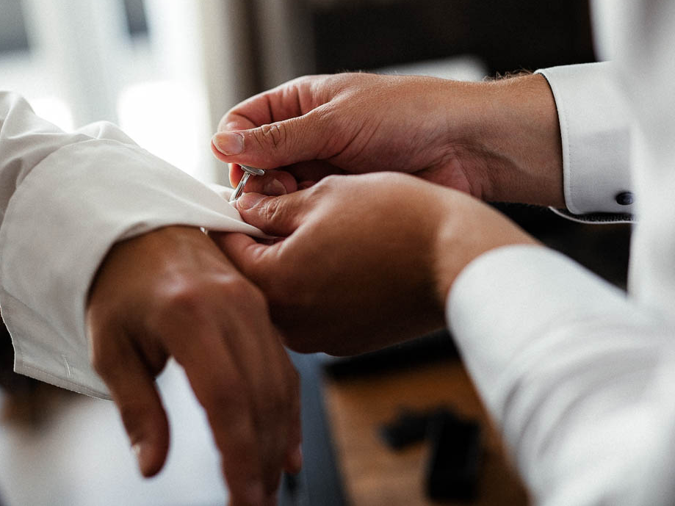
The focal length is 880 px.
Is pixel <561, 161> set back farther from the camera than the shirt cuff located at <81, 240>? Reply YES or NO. YES.
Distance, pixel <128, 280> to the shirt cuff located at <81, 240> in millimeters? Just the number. 32
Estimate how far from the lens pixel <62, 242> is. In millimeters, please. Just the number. 380
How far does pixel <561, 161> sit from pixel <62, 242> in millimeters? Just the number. 314
